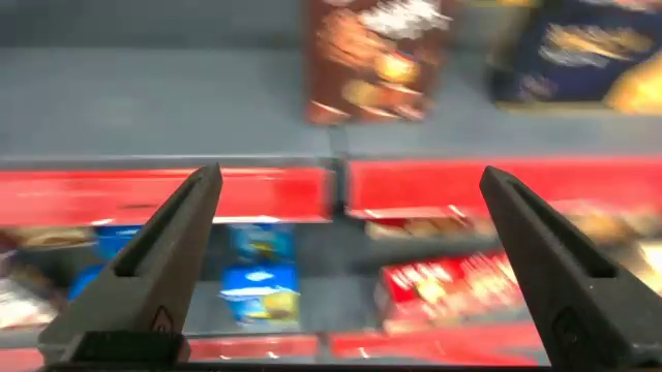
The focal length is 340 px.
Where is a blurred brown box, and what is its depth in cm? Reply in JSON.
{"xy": [378, 57], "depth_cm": 22.8}
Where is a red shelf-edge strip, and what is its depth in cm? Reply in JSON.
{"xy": [258, 197], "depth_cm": 24.7}
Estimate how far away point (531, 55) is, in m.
0.252
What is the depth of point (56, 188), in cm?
23.0
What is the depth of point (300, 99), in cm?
28.1
